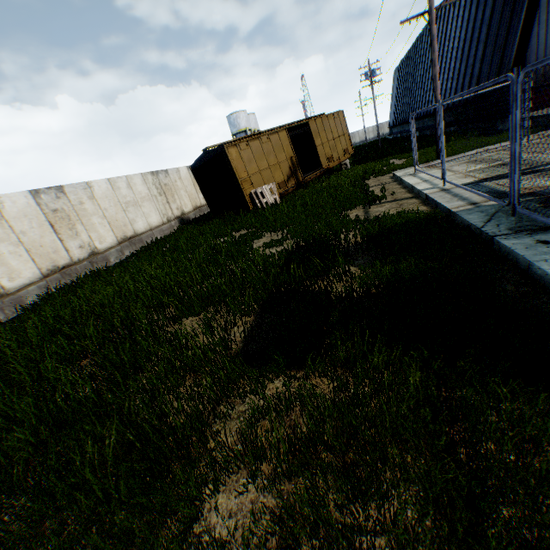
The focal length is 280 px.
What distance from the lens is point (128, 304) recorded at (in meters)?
5.59

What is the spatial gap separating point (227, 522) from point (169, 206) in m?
17.3

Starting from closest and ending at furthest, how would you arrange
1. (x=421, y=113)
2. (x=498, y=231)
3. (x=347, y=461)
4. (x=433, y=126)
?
(x=347, y=461)
(x=498, y=231)
(x=433, y=126)
(x=421, y=113)

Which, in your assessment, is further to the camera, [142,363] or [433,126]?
[433,126]

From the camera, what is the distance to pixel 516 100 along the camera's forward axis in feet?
13.2

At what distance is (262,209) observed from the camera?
1400cm

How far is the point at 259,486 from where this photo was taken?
82.3 inches

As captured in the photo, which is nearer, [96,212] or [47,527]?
[47,527]

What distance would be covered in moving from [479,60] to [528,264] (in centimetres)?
2369

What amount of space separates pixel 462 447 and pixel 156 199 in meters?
17.2

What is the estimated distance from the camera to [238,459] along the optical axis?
7.68 feet

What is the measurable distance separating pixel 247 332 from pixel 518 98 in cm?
518

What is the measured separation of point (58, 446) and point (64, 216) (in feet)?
34.6

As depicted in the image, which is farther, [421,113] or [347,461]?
[421,113]

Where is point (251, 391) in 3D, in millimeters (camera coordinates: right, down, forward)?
(-253, 1246, 2943)

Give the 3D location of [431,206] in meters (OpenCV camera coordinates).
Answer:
(4.08, -1.78, 7.16)

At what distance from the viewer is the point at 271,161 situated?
50.0 ft

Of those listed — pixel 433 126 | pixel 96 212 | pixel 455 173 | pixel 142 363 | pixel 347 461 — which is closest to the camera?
pixel 347 461

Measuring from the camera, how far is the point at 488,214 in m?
5.14

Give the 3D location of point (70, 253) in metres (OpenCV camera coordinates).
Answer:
(-8.02, -0.82, 10.76)

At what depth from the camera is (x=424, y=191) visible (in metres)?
8.11

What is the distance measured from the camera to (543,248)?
3574mm

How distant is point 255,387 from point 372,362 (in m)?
1.23
